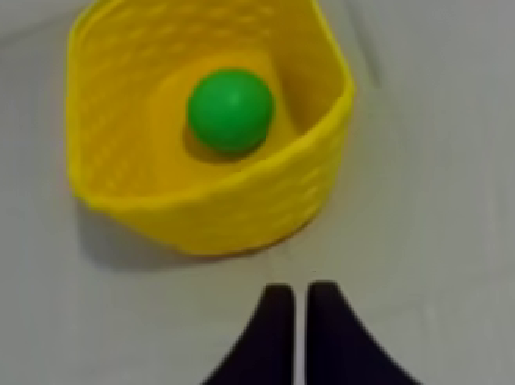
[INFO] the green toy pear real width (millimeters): 65
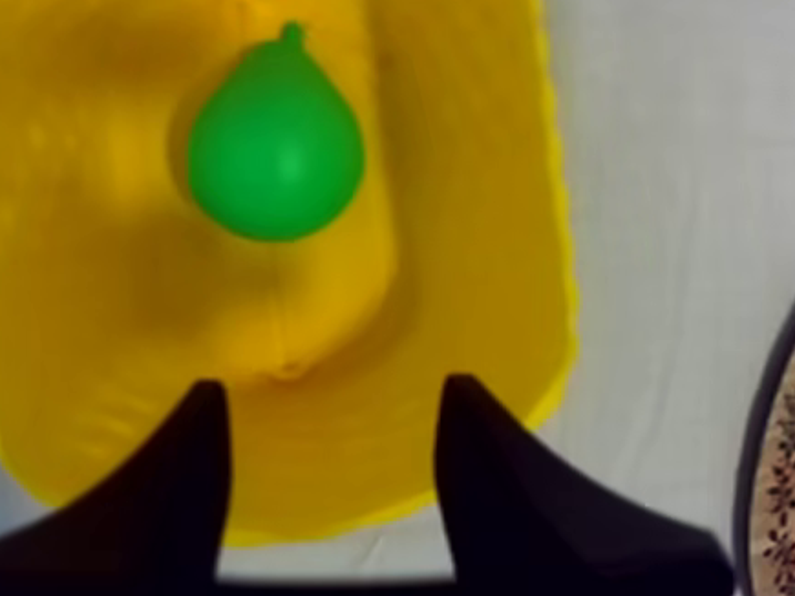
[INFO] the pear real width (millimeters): 64
